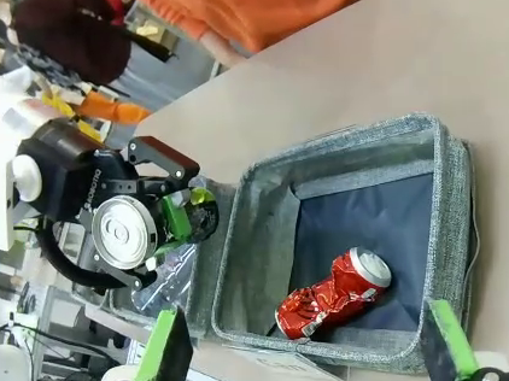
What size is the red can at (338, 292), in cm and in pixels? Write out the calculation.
Actual size ~ 12.9 cm
Edge pixels: (285, 333), (382, 259)
Size in the image = sqrt((382 - 285)**2 + (333 - 259)**2) = 122 px
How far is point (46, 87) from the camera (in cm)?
231.3
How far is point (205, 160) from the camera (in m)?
0.848
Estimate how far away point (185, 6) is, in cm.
77.0
